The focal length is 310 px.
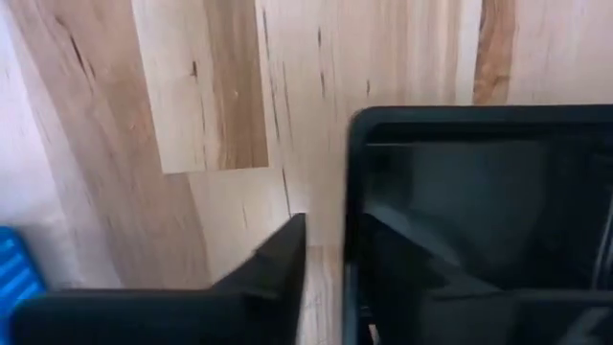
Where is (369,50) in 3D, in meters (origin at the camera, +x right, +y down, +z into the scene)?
(0.025, -0.051, 0.128)

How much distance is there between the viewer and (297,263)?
7.7cm

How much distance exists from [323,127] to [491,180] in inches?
2.78

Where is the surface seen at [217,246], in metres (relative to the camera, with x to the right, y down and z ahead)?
(-0.043, 0.034, 0.148)

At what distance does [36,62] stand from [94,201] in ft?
0.192

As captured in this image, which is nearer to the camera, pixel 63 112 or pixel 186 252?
pixel 63 112

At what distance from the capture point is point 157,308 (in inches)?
1.31

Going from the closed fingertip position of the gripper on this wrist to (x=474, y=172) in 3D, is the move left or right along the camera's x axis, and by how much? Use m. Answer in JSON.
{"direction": "right", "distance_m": 0.054}

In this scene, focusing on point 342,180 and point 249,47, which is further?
point 342,180

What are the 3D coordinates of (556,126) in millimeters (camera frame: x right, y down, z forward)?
(89, -17, 110)

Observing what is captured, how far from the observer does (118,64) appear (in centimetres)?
12.0

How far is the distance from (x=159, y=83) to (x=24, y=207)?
0.082 m

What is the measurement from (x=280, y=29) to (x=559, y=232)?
0.140 meters

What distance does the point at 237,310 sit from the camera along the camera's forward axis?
0.111 ft

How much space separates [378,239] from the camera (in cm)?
8.3

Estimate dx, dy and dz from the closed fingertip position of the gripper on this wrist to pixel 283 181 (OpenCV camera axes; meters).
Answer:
(-0.021, -0.016, 0.032)

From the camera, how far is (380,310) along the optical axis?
8.1cm

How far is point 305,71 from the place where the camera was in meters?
0.128

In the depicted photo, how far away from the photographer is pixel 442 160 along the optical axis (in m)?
0.117

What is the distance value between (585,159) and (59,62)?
0.206 meters

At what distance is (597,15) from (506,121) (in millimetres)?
78

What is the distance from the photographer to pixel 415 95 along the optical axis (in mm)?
135

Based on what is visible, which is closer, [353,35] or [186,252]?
[353,35]

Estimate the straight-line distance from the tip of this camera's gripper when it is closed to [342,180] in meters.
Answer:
0.039

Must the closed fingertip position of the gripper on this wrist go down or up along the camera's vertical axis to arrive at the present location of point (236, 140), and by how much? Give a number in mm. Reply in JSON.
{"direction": "up", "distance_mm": 34}
